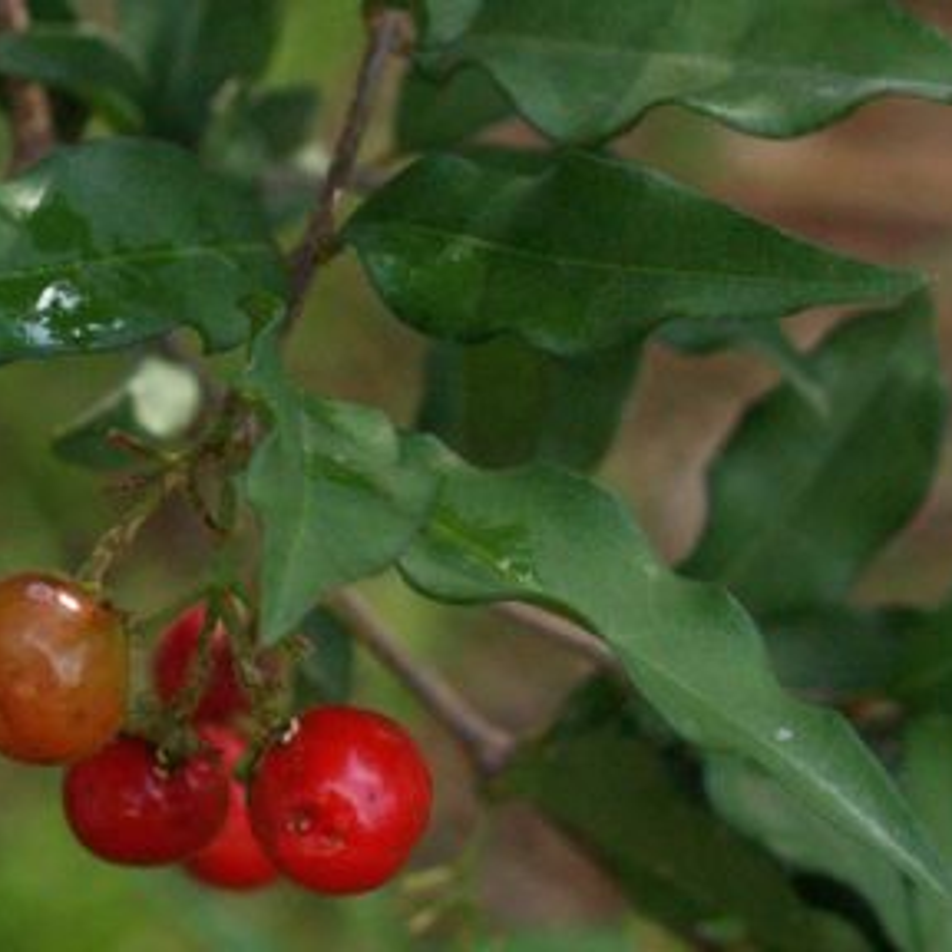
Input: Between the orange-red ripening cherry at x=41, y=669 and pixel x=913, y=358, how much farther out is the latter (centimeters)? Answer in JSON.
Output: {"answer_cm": 6.0}
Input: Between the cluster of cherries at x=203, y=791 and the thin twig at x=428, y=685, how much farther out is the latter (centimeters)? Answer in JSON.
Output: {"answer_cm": 4.5}
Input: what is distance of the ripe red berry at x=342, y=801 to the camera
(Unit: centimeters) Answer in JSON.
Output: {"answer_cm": 27.1}
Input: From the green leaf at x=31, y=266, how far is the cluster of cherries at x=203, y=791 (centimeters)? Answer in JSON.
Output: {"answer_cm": 4.5}
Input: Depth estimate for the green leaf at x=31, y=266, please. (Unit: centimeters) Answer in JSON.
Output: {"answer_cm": 26.0}
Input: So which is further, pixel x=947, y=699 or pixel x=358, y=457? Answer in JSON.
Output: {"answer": "pixel x=947, y=699"}
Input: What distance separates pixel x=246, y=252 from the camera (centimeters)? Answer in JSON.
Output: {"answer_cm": 27.6}
